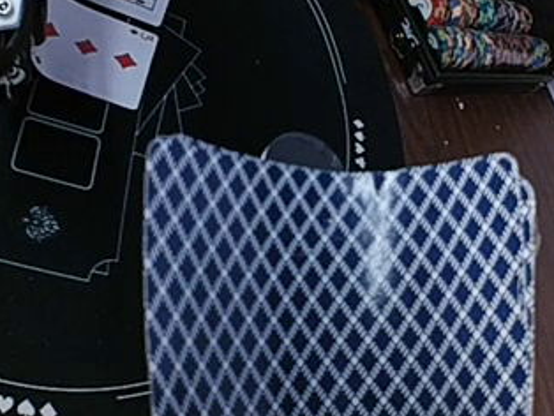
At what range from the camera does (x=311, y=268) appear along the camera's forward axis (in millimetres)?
78

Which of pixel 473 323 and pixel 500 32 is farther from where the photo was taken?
pixel 500 32

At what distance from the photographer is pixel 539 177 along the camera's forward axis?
1.748 ft

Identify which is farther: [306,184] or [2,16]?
[2,16]

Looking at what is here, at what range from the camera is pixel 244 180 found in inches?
3.09

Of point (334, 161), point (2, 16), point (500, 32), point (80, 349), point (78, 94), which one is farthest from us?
point (500, 32)

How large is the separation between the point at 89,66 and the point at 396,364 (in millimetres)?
310

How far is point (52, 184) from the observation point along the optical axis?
0.993 feet

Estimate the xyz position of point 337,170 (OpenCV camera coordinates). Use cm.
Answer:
(4.0, -2.5, 39.3)

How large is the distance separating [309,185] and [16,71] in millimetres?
174

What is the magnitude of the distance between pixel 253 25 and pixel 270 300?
14.63 inches

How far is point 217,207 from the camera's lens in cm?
7.7

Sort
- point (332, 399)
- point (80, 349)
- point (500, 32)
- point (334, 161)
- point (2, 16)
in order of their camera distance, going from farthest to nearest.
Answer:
point (500, 32), point (334, 161), point (80, 349), point (2, 16), point (332, 399)

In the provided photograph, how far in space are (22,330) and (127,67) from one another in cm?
16.9

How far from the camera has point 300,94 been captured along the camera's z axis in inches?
16.36

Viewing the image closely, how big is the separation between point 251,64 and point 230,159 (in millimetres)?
338

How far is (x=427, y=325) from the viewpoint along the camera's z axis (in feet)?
0.252

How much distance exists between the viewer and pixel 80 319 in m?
0.284

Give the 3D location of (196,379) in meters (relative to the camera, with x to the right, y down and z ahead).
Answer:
(-0.010, 0.021, 0.071)

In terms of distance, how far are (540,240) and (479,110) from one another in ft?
0.436

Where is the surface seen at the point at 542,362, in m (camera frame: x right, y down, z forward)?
(0.208, 0.127, 0.435)

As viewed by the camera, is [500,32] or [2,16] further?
[500,32]

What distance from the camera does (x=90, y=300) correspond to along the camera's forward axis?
290 mm
